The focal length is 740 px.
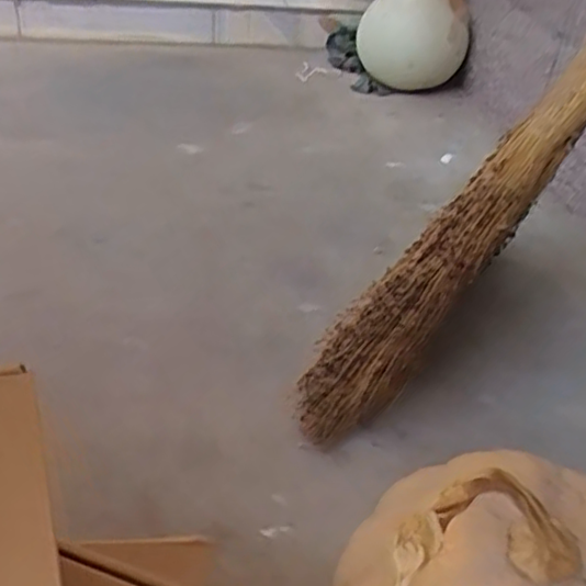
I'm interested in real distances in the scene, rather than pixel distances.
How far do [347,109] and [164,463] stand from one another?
0.88m

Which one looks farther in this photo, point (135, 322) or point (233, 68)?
point (233, 68)

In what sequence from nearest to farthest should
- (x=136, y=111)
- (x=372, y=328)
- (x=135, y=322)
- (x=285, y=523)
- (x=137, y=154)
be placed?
(x=285, y=523), (x=372, y=328), (x=135, y=322), (x=137, y=154), (x=136, y=111)

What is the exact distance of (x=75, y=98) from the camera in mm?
1352

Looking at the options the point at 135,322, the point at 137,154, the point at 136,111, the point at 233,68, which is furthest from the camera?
the point at 233,68

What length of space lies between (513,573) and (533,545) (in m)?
0.01

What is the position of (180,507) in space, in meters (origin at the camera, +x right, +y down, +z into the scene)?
(-0.096, 0.183, 0.636)

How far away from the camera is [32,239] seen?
99.0 cm

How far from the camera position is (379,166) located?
1.24 meters

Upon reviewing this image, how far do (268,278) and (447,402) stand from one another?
0.28m

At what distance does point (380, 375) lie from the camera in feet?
2.23

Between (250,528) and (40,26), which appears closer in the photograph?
(250,528)

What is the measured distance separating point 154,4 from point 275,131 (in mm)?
570

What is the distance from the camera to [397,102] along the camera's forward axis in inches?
54.15

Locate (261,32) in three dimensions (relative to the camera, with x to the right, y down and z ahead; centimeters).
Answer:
(-6.8, -56.6, 160.4)

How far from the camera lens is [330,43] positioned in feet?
5.23

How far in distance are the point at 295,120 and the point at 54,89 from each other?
1.496 feet

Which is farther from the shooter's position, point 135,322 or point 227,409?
point 135,322

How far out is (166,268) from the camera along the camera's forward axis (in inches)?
36.85

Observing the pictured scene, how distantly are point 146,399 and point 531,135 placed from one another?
448 millimetres

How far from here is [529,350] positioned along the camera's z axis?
2.709 ft

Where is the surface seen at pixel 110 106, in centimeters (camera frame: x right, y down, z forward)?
(-32.6, -33.2, 132.0)

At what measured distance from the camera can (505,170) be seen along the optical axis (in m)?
0.68
